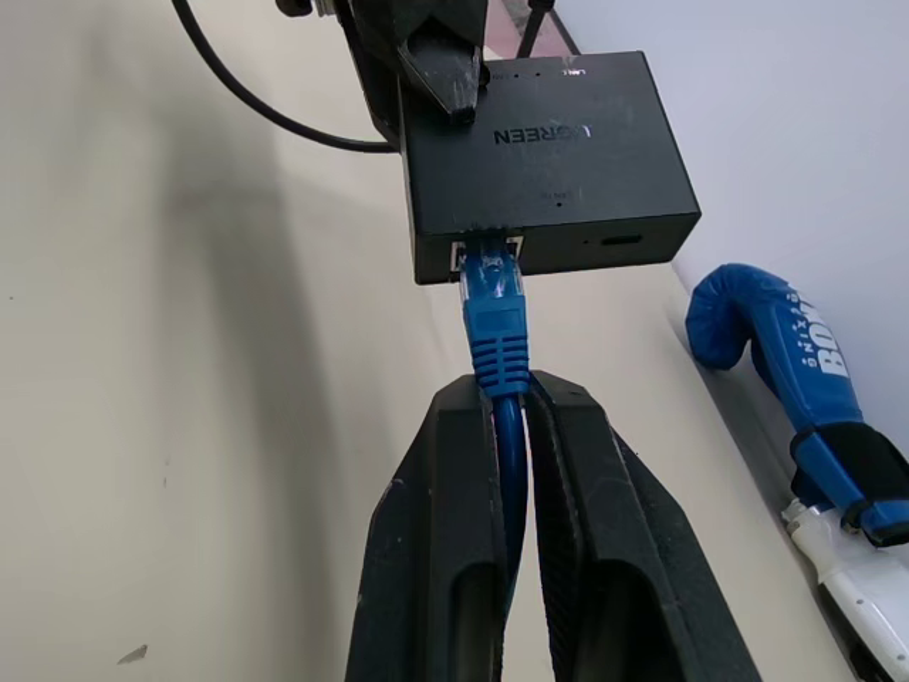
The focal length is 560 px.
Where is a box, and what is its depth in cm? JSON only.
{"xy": [548, 142], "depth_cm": 11.6}
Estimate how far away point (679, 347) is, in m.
0.583
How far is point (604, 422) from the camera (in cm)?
7.6
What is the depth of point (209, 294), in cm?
22.0
